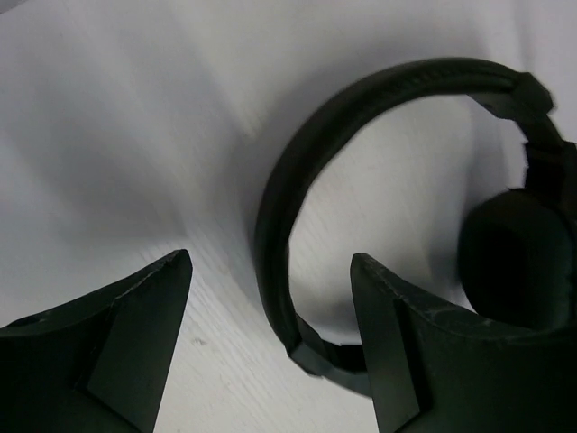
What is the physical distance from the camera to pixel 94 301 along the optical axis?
90mm

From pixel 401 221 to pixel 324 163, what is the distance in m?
0.085

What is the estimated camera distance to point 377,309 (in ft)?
0.347

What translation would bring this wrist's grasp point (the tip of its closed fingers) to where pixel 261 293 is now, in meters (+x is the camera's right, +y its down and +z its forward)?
(-0.003, 0.015, 0.003)

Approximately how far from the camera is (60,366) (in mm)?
65

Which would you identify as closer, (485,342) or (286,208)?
(485,342)

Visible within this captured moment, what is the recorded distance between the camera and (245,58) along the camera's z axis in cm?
14.4

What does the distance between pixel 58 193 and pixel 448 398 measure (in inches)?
5.82

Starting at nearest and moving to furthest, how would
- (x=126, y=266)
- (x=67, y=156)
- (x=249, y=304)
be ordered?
(x=67, y=156) → (x=126, y=266) → (x=249, y=304)

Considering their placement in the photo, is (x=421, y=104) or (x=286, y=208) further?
(x=421, y=104)

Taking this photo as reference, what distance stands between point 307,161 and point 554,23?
0.539 ft

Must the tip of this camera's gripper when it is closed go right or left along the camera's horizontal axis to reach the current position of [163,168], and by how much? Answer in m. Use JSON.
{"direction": "left", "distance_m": 0.045}

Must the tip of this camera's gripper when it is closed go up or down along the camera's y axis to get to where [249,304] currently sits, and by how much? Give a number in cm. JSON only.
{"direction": "down", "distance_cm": 2.8}

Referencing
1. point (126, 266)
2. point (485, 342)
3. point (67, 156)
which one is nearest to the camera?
point (485, 342)

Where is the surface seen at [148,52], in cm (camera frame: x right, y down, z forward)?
(-5.0, -6.3, 13.2)

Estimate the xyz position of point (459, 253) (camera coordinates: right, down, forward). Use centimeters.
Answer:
(11.1, 2.1, 21.9)

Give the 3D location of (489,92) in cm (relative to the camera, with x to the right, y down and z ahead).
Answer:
(8.7, -5.3, 14.7)

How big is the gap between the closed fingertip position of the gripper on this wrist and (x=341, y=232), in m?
0.056

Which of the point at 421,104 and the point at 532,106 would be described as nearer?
the point at 532,106

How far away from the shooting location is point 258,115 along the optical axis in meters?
0.154

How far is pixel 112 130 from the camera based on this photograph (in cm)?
13.8

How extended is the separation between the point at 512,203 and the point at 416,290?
0.118 m

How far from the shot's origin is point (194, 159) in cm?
15.2

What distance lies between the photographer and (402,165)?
0.613 feet

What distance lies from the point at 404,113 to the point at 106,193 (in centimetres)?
14.4

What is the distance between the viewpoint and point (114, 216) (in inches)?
5.89

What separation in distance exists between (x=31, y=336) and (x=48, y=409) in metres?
0.017
